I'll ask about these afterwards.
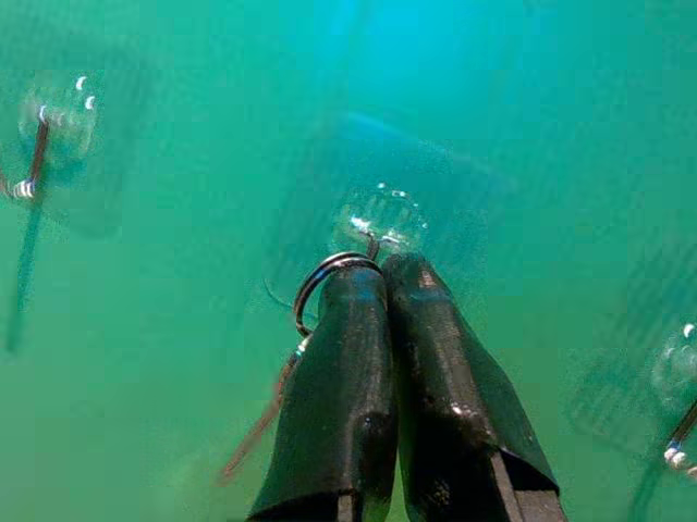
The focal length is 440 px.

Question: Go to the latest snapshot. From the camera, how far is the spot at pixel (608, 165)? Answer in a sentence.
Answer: It's about 4.7 in away.

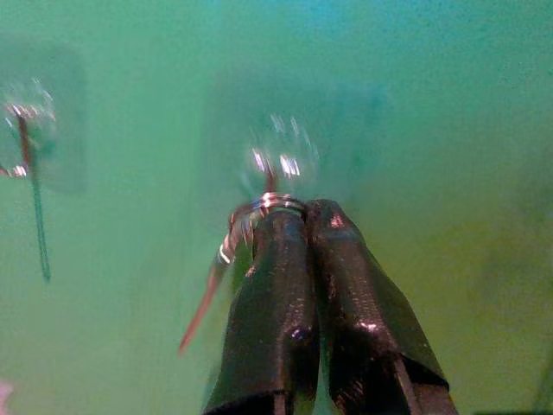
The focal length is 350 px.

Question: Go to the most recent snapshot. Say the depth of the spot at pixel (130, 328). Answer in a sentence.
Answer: It's roughly 5.1 in from the lens.

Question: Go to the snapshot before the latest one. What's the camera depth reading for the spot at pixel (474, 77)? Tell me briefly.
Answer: About 4.6 in from the camera.

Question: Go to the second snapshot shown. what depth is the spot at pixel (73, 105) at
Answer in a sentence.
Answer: The camera is 4.3 in from the spot at pixel (73, 105).

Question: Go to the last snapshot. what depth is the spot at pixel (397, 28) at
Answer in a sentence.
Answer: I'd say 3.7 in.

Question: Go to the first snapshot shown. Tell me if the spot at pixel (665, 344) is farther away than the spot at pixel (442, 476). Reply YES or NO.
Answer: YES

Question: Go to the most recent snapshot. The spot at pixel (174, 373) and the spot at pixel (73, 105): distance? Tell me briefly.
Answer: About 4.0 in, straight-line.

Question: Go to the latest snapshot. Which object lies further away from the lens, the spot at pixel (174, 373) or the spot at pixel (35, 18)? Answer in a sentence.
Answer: My answer is the spot at pixel (174, 373).

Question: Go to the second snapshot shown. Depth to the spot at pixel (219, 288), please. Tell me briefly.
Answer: Roughly 4.7 in.

